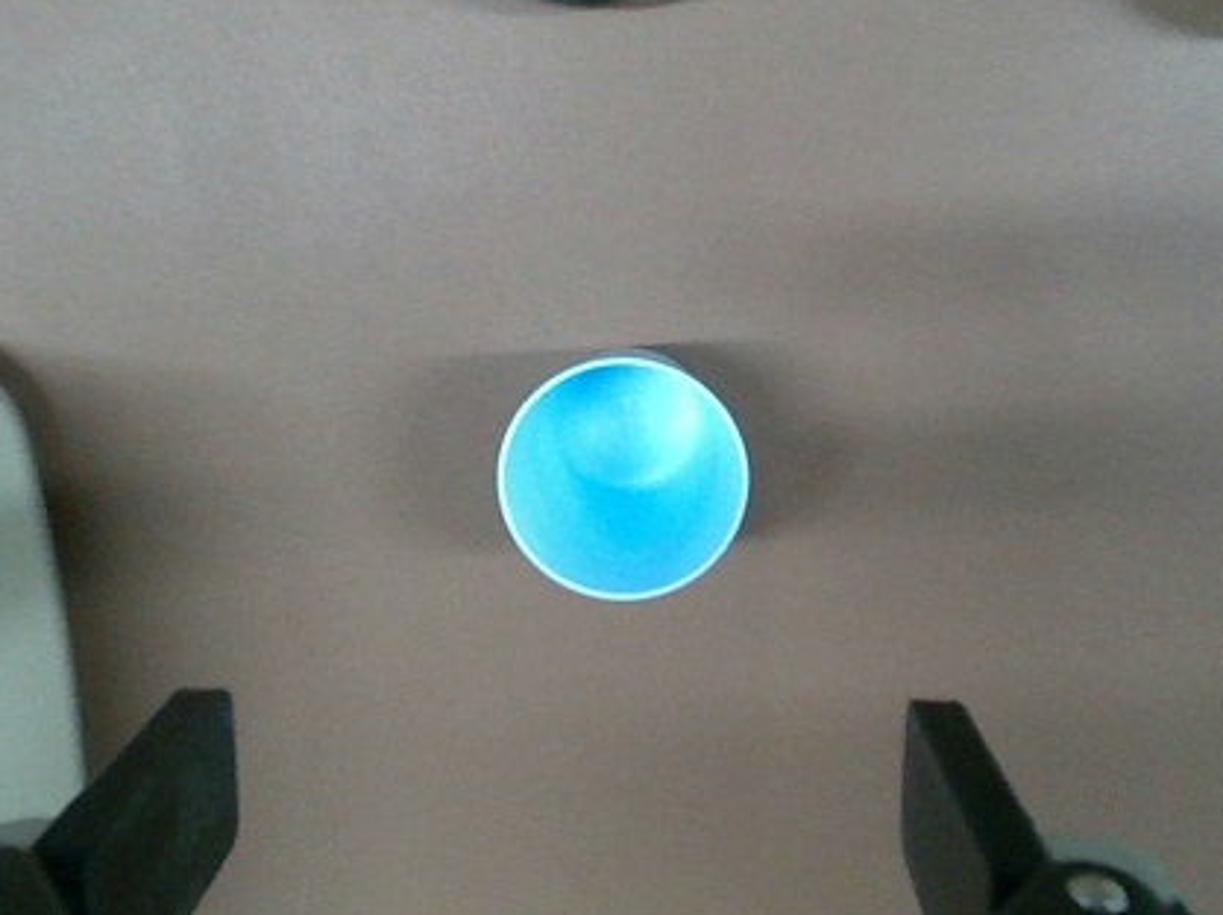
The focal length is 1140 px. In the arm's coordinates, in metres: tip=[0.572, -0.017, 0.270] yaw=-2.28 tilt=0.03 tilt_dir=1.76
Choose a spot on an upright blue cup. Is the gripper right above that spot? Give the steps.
Upright blue cup: pixel (626, 473)
Spot straight below the gripper: (628, 421)
Error right in the picture ≈ -0.001 m
Error up in the picture ≈ -0.021 m
Picture right, in the arm's axes = (cos(yaw), sin(yaw)) = (cos(-2.28), sin(-2.28)) = (-0.651, -0.759)
Picture up, in the arm's axes = (-sin(yaw), cos(yaw)) = (0.759, -0.651)
Move = error right * picture right + error up * picture up = -0.001 * (-0.651, -0.759) + (-0.021) * (0.759, -0.651) = (-0.015, 0.014) m
Goal = tip + move = (0.572, -0.017) + (-0.015, 0.014) = (0.557, -0.003) m
Distance to move = sqrt((-0.015)^2 + 0.014^2) = 0.021 m
Lined up (within 0.02 m)? 0.021 >= 0.02, so no
